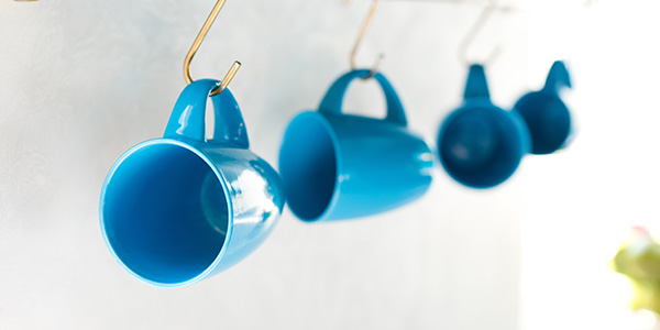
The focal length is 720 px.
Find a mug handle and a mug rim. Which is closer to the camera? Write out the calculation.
Mug handle: pixel (341, 90), depth ≈ 51.0 cm
Mug rim: pixel (227, 198), depth ≈ 39.3 cm
Comparison: 39.3 < 51.0
Closer to the camera: mug rim
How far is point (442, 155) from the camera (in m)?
0.601
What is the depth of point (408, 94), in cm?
65.4
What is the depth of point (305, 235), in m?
0.584
